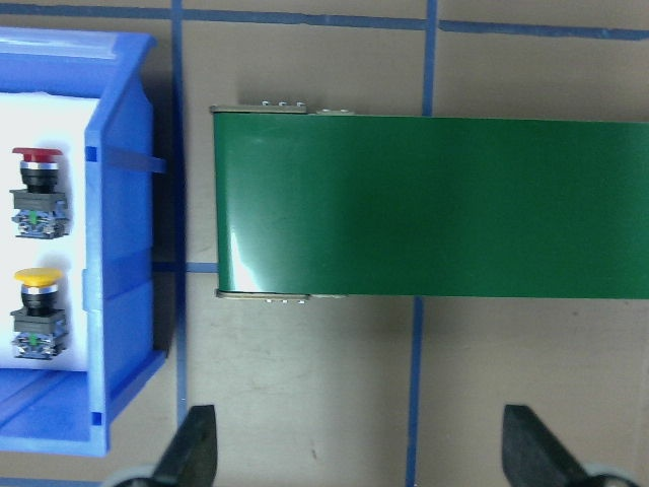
Lining my fingers up with the yellow-capped button at [34, 276] takes a sideways move of twenty-seven centimetres left.
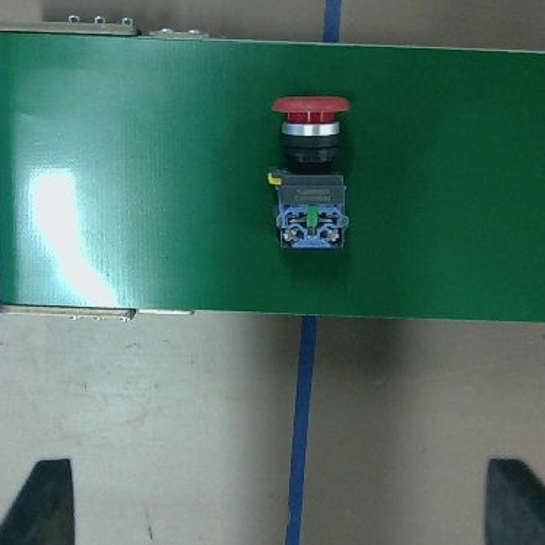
Lining my fingers up with the red-capped button at [303, 108] takes a sideways move of two centimetres right.
